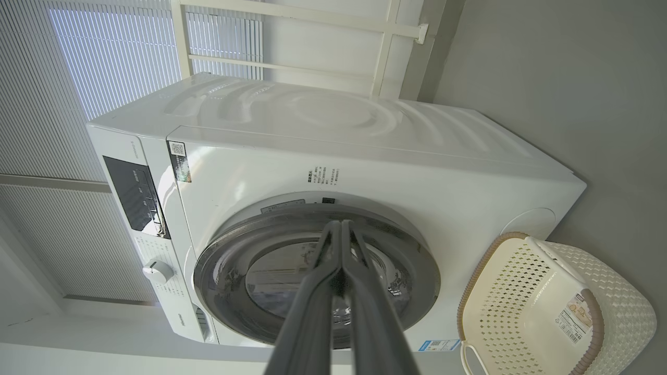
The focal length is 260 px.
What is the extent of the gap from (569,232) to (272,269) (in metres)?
0.560

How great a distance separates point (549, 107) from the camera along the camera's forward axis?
0.514 metres

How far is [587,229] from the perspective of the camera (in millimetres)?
422

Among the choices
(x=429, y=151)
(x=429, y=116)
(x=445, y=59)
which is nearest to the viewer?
(x=429, y=151)

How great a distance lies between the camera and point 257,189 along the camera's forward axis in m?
0.401

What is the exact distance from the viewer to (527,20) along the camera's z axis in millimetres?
583

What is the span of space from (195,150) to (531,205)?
0.550 m

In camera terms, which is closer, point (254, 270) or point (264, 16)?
point (254, 270)

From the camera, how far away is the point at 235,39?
1.117 meters

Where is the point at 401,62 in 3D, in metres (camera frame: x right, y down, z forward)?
(0.312, -0.648, 1.148)

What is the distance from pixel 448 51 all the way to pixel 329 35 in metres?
0.500

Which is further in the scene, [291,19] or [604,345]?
[291,19]

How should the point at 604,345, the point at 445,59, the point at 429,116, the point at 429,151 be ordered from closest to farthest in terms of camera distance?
the point at 604,345 → the point at 429,151 → the point at 429,116 → the point at 445,59

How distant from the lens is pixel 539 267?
1.601 feet

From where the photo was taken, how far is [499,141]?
1.749ft

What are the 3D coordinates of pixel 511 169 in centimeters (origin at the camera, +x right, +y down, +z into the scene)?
(29.2, -5.9, 41.0)

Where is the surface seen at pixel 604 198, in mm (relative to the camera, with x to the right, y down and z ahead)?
(447, -12, 398)

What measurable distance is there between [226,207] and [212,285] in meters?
0.152

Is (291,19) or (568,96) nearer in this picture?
(568,96)

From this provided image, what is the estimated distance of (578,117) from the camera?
0.451 meters

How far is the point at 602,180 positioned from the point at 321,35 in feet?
3.625

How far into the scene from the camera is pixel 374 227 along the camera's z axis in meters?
0.399

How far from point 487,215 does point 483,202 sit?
3.5 cm
